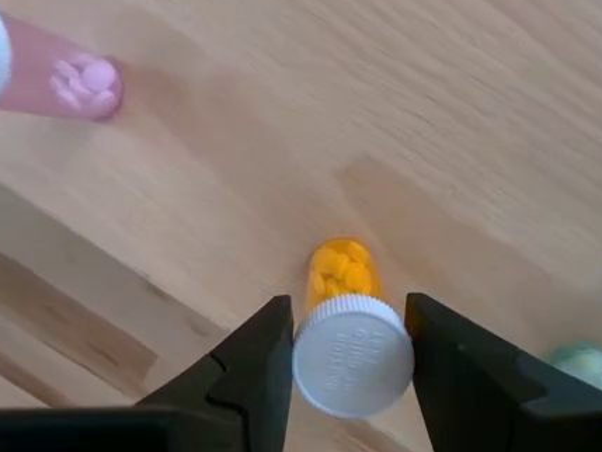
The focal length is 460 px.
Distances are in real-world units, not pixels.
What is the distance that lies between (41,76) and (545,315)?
0.169 m

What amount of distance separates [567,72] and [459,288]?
0.077 metres

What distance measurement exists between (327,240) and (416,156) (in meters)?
0.041

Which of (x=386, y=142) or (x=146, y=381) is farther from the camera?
(x=146, y=381)

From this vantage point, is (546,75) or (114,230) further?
(114,230)

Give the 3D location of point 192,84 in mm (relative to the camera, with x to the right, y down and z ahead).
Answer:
(-36, -47, 154)

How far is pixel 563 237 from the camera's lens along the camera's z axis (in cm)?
14.9

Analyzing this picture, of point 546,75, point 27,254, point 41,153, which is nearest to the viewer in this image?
point 546,75

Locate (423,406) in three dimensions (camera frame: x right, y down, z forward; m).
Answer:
(0.025, 0.037, 0.092)

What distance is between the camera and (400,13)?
0.145 meters

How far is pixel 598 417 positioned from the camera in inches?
1.73

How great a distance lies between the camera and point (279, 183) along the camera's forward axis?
156mm

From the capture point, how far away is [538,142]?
0.146m

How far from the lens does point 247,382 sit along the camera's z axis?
64 mm

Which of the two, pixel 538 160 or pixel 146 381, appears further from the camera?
pixel 146 381

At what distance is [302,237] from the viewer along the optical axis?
158mm

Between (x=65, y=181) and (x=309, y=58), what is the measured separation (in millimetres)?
96

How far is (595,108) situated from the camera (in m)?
0.143

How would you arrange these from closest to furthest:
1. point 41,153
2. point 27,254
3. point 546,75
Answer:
point 546,75, point 41,153, point 27,254

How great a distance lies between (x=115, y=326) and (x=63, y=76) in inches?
9.54

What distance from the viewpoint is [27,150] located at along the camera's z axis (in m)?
0.164

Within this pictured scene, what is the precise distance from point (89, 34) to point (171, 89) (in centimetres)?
3.3

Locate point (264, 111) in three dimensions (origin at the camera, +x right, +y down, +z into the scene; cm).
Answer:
(-1.2, -3.8, 15.3)
